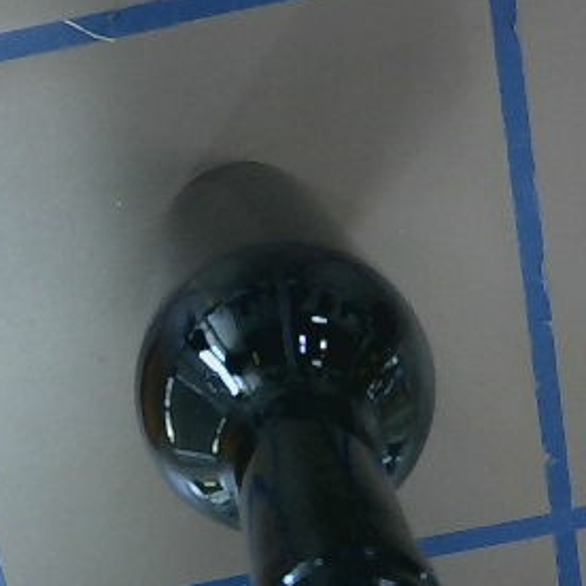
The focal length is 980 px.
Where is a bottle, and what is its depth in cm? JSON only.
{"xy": [285, 370], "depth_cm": 21.2}
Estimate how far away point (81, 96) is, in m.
0.367
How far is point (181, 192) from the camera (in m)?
0.376
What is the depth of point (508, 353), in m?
0.399
